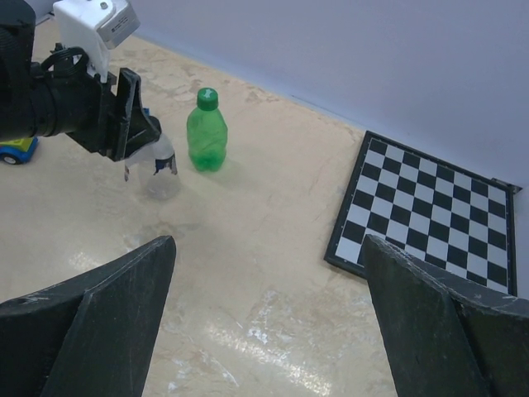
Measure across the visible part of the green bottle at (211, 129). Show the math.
Real size ≈ 6.2 cm
Edges: (187, 129), (226, 129)
Size in pixels = 226 - 187 = 39 px
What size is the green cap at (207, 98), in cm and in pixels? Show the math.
Real size ≈ 3.1 cm
Edges: (207, 88), (207, 110)
Size in pixels = 110 - 88 = 22 px
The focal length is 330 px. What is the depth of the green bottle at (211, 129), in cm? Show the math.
Depth = focal length × real size / size in pixels = 330 × 6.2 / 39 = 52.5 cm
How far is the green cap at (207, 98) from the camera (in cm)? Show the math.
Depth = focal length × real size / size in pixels = 330 × 3.1 / 22 = 46.5 cm
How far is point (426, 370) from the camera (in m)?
0.090
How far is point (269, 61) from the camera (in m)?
0.709
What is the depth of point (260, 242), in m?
0.529
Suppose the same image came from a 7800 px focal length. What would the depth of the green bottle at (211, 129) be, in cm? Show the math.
Depth = focal length × real size / size in pixels = 7800 × 6.2 / 39 = 1240.0 cm
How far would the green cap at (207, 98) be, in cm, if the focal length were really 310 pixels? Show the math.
Depth = focal length × real size / size in pixels = 310 × 3.1 / 22 = 43.7 cm
